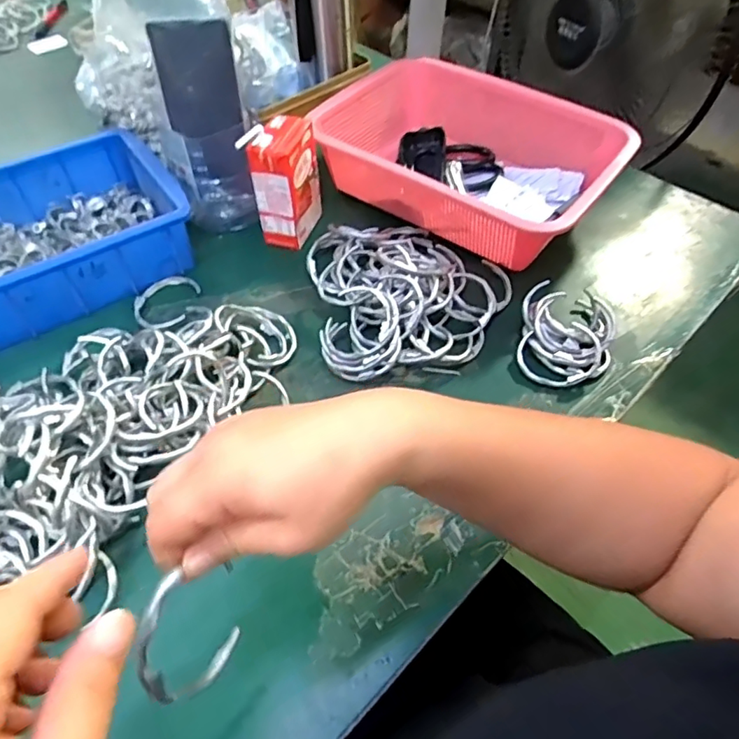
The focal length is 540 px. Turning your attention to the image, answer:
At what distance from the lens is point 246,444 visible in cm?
22.1

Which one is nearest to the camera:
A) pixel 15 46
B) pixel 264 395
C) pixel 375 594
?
pixel 375 594

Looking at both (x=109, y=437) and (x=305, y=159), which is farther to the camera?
(x=305, y=159)

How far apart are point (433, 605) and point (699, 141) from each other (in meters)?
2.26

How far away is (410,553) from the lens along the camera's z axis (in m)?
0.37

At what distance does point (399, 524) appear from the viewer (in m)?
0.38

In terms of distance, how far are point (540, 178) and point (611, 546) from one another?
16.69 inches

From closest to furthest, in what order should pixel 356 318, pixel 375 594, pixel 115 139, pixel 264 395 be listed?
pixel 375 594, pixel 264 395, pixel 356 318, pixel 115 139

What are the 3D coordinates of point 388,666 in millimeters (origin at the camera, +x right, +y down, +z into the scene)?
(12, 181, 332)

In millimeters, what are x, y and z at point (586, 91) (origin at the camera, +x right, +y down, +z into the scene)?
(283, -362, 709)

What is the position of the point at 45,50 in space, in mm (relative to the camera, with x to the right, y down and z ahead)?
(-487, -479, 819)

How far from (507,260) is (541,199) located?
0.10 m

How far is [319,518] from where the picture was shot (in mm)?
223

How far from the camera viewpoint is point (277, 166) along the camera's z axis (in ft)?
1.60

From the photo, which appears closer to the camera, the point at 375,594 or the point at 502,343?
the point at 375,594

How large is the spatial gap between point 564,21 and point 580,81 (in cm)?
7.9

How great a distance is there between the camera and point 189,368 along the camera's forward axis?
430mm

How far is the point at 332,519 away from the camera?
22.6cm

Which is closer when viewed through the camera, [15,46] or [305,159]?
[305,159]

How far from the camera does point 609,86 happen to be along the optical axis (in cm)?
67.9

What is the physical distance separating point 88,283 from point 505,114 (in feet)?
1.58

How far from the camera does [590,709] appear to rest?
219mm

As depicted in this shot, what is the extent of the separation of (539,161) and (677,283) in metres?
0.22
